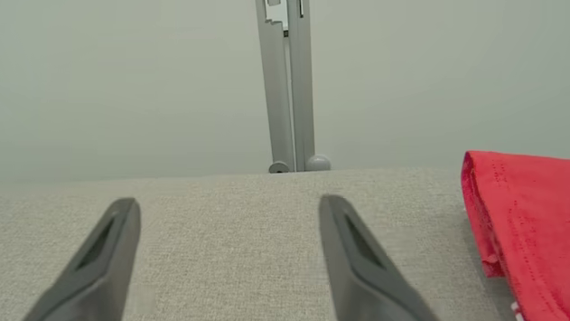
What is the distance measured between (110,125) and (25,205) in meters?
0.35

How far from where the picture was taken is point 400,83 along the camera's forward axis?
714 mm

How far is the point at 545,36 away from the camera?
67.3 cm

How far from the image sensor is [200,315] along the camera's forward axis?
27.7 cm

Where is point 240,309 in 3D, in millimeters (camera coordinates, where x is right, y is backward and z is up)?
(-28, -280, -95)

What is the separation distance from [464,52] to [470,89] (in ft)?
0.18

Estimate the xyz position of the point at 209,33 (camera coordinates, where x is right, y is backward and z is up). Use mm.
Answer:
(-118, -689, 197)

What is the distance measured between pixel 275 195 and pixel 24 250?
22.9 cm

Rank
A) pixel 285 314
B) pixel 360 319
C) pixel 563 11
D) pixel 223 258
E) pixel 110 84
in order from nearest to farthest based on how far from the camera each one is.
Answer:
pixel 360 319
pixel 285 314
pixel 223 258
pixel 563 11
pixel 110 84

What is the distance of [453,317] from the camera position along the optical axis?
272 mm

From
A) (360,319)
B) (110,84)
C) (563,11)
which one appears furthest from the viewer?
(110,84)

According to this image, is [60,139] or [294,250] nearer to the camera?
[294,250]

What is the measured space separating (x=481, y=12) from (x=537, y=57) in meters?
0.11

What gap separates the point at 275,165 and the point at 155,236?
437 millimetres

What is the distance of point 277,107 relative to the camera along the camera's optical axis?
737 mm

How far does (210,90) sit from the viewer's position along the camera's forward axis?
2.389 ft

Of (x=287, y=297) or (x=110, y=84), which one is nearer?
(x=287, y=297)

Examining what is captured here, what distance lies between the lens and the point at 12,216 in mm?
414

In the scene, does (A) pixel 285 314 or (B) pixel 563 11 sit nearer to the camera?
(A) pixel 285 314

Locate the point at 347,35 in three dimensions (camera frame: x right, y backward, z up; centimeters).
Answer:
(9.0, -68.6, 18.4)

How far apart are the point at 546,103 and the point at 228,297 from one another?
2.024 ft

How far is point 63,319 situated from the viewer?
2.80 inches

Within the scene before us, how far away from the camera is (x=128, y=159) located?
0.79 metres
